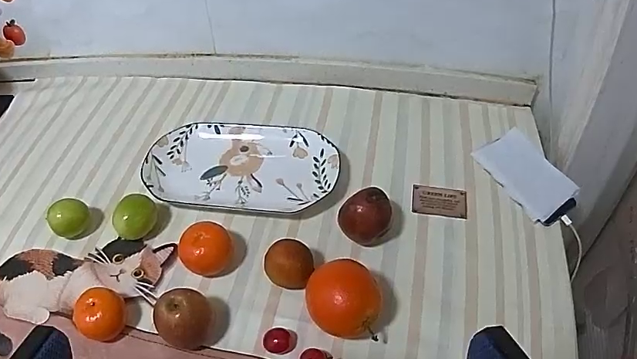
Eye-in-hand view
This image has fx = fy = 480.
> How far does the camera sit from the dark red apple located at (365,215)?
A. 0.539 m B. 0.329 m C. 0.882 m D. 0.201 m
A
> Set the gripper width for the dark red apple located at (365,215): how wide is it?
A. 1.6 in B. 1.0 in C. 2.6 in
C
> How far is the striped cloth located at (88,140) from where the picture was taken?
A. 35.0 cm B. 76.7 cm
B
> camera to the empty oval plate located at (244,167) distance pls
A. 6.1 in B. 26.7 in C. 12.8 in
B
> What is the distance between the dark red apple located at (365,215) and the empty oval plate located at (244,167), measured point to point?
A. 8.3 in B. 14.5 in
A
